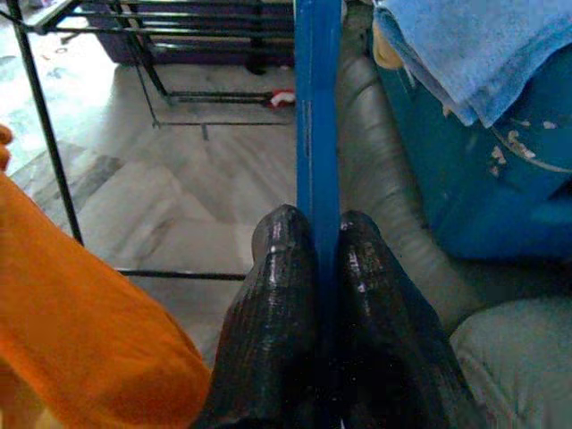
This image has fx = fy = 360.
[request] Order pixel (80, 357) and pixel (381, 63) by distance to the camera: which is closest? Return JSON.
[reply] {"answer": "pixel (80, 357)"}
[request] Order pixel (349, 218) and pixel (209, 308) by distance to the camera: which is closest? Return JSON.
[reply] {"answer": "pixel (349, 218)"}
[request] Order pixel (404, 103) and pixel (256, 199) by distance to the camera: which is closest? Return JSON.
[reply] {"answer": "pixel (404, 103)"}
[request] does the camera sit more than 600 millimetres from pixel (229, 168)
Return JSON.
[reply] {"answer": true}
[request] How much is the distance from pixel (381, 63) to pixel (256, 199)? Answer in millimeters. Return JSON.
[reply] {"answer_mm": 636}
